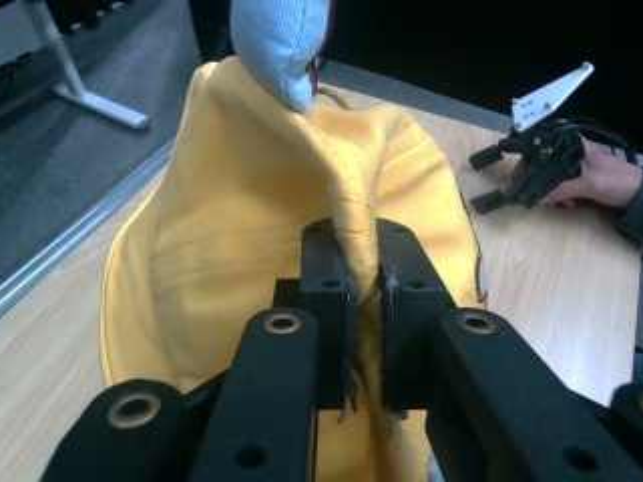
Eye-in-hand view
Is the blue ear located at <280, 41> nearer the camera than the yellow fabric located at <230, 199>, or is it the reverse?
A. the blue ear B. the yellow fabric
A.
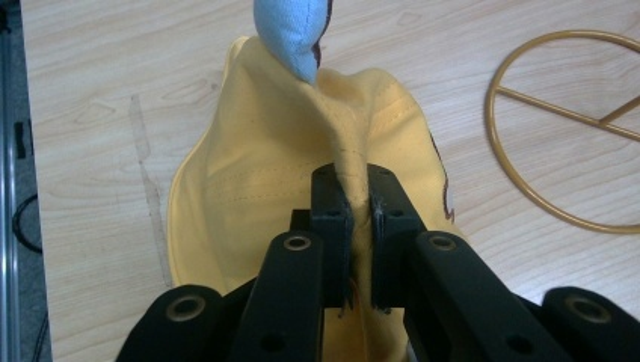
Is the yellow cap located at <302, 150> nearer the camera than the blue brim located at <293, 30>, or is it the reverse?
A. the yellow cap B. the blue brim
B.
